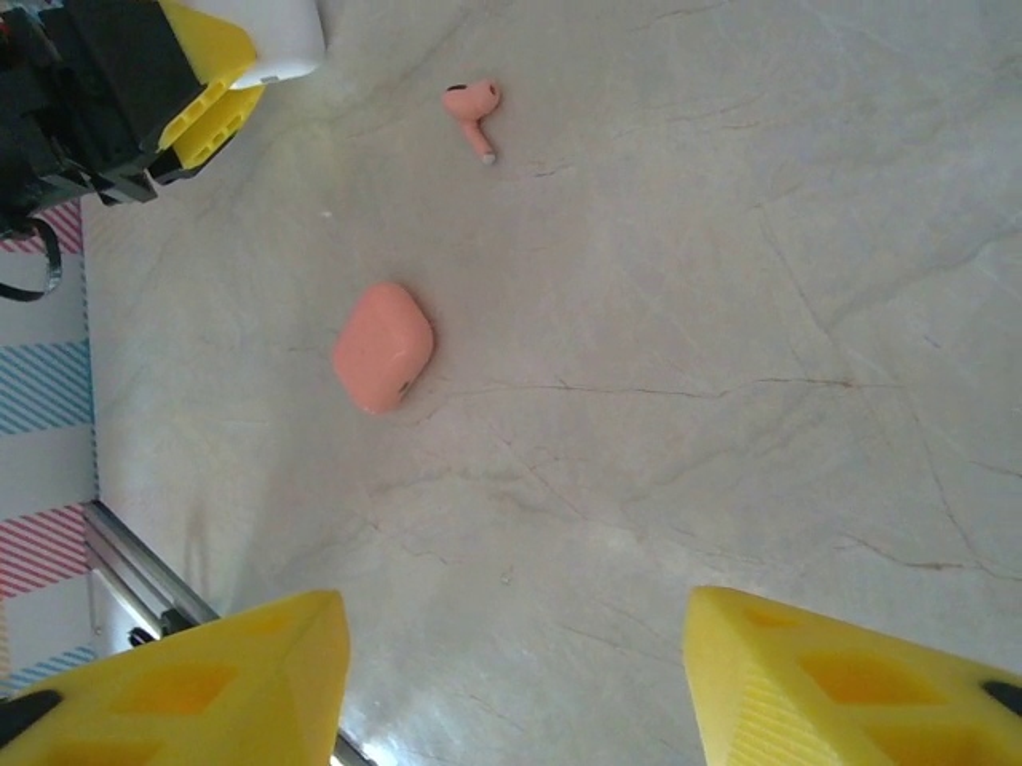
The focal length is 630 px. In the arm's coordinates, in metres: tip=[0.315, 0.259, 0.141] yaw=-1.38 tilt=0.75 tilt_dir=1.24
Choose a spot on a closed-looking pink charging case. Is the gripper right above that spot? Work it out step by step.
Closed-looking pink charging case: at (385, 342)
Where the gripper would land: (777, 459)
Gap right in the picture: about -0.161 m
Gap up in the picture: about 0.035 m
Picture right, in the arm's axes = (cos(yaw), sin(yaw)) = (cos(-1.38), sin(-1.38)) = (0.190, -0.982)
Picture up, in the arm's axes = (-sin(yaw), cos(yaw)) = (0.982, 0.190)
Move = gap right * picture right + gap up * picture up = -0.161 * (0.190, -0.982) + 0.035 * (0.982, 0.190) = (0.004, 0.165) m
Goal = tip + move = (0.315, 0.259) + (0.004, 0.165) = (0.319, 0.424) m
Length of the move = sqrt(0.004^2 + 0.165^2) = 0.165 m
Lined up (within 0.02 m)? 0.165 >= 0.02, so no
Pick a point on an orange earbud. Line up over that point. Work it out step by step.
Orange earbud: at (467, 102)
Where the gripper would land: (777, 459)
Gap right in the picture: about -0.114 m
Gap up in the picture: about 0.128 m
Picture right, in the arm's axes = (cos(yaw), sin(yaw)) = (cos(-1.38), sin(-1.38)) = (0.190, -0.982)
Picture up, in the arm's axes = (-sin(yaw), cos(yaw)) = (0.982, 0.190)
Move = gap right * picture right + gap up * picture up = -0.114 * (0.190, -0.982) + 0.128 * (0.982, 0.190) = (0.104, 0.136) m
Goal = tip + move = (0.315, 0.259) + (0.104, 0.136) = (0.419, 0.395) m
Length of the move = sqrt(0.104^2 + 0.136^2) = 0.171 m
Lined up already (within 0.02 m)? 0.171 >= 0.02, so no
